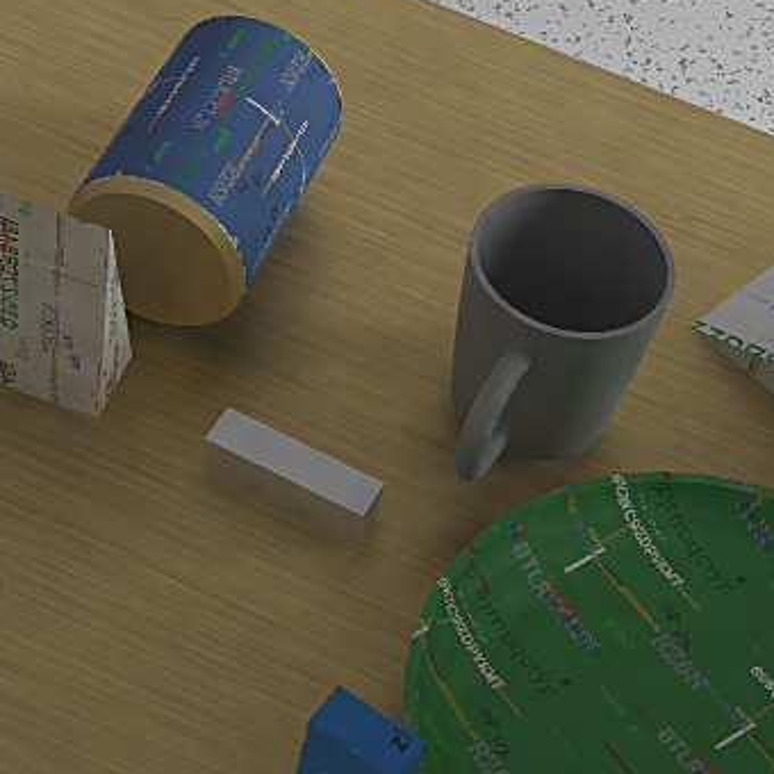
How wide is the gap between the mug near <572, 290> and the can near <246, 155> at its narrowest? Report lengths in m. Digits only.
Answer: 0.076
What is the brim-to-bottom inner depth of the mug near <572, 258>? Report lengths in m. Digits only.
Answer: 0.078
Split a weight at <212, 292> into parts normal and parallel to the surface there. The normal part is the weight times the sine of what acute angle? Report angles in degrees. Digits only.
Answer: 0
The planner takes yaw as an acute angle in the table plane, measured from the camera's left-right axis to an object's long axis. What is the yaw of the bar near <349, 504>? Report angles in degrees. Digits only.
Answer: 26
